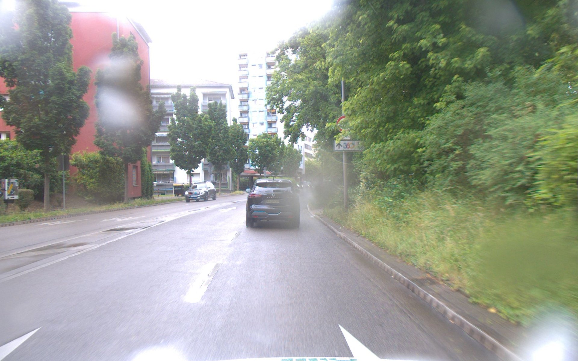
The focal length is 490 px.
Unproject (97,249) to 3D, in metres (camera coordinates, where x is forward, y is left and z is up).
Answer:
(11.48, 4.63, -1.61)

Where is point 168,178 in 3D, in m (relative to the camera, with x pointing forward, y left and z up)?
(73.30, 18.95, -0.11)

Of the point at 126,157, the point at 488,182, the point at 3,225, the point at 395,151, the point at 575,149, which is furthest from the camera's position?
the point at 126,157

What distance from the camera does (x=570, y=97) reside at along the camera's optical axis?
900 centimetres

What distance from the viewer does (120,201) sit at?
39.0m

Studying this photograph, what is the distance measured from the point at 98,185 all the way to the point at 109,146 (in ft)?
11.8

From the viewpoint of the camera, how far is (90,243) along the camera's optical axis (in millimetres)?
12559

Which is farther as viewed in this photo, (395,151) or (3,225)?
(3,225)

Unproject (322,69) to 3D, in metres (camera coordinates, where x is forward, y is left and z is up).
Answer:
(13.96, -0.82, 2.97)

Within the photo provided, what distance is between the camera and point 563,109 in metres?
7.92

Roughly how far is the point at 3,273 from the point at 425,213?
7971 millimetres

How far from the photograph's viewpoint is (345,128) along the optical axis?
15.9 metres

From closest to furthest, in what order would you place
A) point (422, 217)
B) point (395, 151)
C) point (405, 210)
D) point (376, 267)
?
1. point (376, 267)
2. point (422, 217)
3. point (405, 210)
4. point (395, 151)

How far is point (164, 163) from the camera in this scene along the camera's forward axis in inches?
2893

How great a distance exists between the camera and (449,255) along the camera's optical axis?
7.33 m

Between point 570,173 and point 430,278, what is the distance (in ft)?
9.56

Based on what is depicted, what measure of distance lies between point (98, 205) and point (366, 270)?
101 ft

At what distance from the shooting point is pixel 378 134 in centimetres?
1453

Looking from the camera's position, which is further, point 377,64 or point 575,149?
point 377,64

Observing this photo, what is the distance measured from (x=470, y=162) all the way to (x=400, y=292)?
13.8 ft

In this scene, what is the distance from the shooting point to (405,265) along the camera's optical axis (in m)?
8.56

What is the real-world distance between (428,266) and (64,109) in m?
21.4

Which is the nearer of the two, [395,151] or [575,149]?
[575,149]
